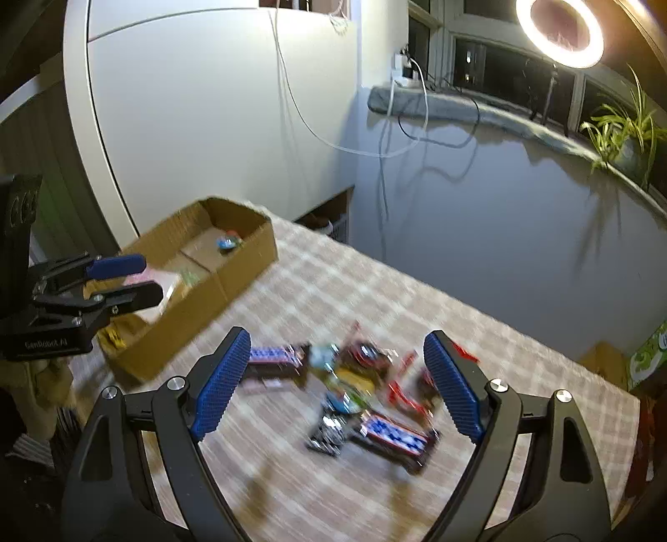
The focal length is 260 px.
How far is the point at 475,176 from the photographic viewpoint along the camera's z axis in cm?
53.9

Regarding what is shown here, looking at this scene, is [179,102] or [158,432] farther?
[179,102]

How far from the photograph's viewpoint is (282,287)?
318 millimetres

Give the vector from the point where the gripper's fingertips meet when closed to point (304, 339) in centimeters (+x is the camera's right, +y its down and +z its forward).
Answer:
(-3.3, 4.3, 13.4)

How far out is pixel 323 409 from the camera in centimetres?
20.2

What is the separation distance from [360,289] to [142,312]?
0.876ft

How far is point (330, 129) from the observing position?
0.603 meters

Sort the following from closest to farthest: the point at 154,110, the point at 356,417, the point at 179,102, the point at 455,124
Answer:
the point at 356,417 → the point at 154,110 → the point at 179,102 → the point at 455,124

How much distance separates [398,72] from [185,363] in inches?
35.65

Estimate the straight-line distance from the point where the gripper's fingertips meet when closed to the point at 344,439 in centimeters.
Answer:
12.5

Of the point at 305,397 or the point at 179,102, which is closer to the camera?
the point at 305,397

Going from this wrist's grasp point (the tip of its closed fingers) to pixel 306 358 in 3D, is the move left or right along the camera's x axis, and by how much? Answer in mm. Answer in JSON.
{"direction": "left", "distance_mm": 28}

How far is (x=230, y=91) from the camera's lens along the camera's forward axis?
1.162ft

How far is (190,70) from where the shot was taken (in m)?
0.274

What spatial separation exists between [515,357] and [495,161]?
0.464 metres

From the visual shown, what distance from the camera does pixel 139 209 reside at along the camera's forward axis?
1.063 feet

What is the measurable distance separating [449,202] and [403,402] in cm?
56.6

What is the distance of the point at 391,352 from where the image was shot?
250mm

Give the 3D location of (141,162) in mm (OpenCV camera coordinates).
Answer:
(-301, -158, 293)

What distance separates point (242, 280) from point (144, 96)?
1.062 ft

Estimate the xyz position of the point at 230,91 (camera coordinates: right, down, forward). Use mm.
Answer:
(-185, -305, 354)

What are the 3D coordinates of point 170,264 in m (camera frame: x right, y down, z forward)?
(-0.258, 0.001, 0.346)

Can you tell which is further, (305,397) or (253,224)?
(253,224)

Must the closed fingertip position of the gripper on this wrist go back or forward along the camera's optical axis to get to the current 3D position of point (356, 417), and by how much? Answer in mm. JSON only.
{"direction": "forward", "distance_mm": 63}

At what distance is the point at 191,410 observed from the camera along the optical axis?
61 mm

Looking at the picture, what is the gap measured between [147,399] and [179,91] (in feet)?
1.408

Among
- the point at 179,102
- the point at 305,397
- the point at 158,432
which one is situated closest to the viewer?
the point at 158,432
